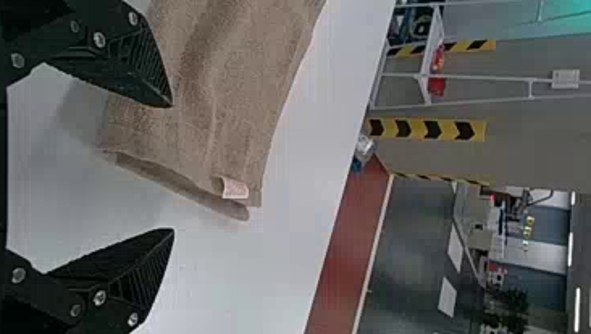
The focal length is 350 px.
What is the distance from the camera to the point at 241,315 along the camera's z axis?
34.1 cm

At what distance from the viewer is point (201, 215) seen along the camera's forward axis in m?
0.29

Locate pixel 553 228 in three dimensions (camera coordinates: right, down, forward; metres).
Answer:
(9.021, 2.150, 12.032)

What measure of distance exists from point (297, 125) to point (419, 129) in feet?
6.70

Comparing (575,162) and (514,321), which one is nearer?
(575,162)

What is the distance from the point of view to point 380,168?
3004mm

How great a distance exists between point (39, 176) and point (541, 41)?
2.62 meters

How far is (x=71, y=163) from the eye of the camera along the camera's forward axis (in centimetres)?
20.5

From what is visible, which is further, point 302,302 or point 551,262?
point 551,262

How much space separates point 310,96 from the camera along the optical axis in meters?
0.42

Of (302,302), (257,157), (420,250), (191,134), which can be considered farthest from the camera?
(420,250)

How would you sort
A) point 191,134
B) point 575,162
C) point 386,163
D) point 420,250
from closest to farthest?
point 191,134 < point 575,162 < point 386,163 < point 420,250

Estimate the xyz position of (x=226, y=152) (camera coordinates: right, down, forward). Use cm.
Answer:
(-5.6, -1.2, 29.0)

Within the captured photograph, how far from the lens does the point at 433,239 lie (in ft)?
16.54

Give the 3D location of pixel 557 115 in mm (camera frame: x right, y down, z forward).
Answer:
(1420, -280, 1857)

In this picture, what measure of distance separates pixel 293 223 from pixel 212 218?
127 millimetres

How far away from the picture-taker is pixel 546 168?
7.089 ft

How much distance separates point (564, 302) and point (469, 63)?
1337.5 cm

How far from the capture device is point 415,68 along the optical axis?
2446 millimetres

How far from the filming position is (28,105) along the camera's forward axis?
18.6cm

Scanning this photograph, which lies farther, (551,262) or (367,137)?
(551,262)

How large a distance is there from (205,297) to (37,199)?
0.16 m

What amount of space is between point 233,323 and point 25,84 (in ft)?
0.84
